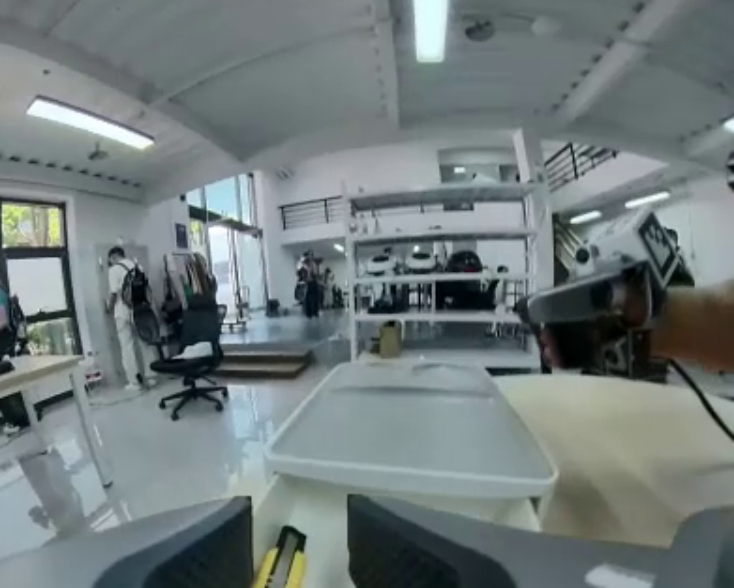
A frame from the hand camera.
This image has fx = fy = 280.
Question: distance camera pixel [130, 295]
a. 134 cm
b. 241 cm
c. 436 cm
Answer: b

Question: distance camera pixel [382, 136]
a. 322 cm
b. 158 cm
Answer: a

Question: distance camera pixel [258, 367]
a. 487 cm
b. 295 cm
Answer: b

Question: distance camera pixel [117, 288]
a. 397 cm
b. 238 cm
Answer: b

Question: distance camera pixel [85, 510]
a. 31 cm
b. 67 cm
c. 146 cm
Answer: b

